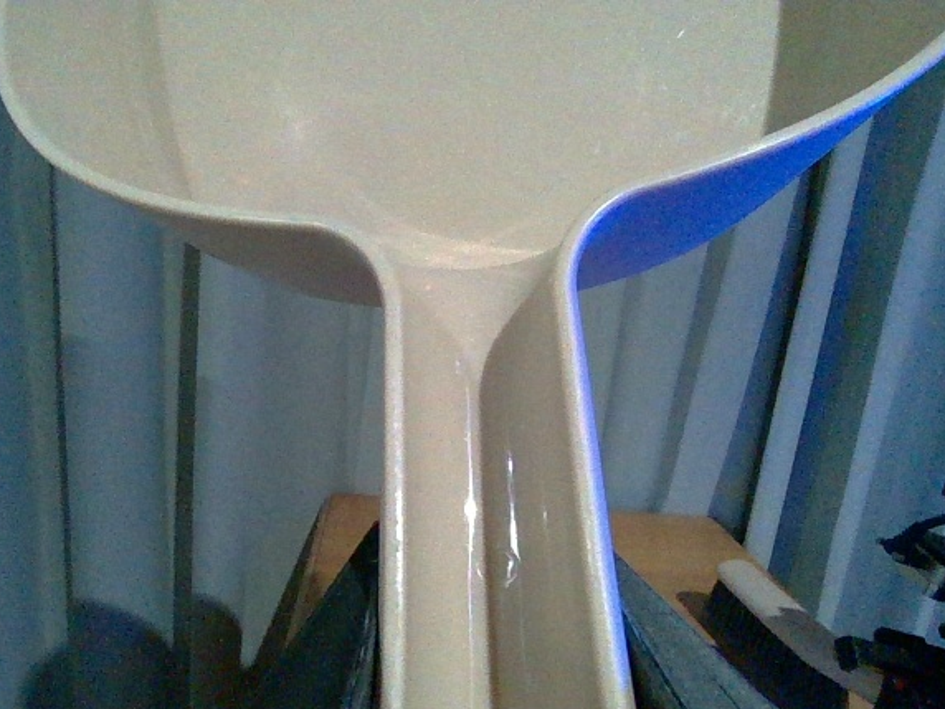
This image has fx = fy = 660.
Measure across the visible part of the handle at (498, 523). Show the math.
Real size ≈ 2.6 cm
Edges: (384, 523), (605, 523)
Size in pixels = 605 - 384 = 221 px
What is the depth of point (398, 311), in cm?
9.1
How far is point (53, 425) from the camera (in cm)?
68.8
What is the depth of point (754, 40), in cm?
17.0
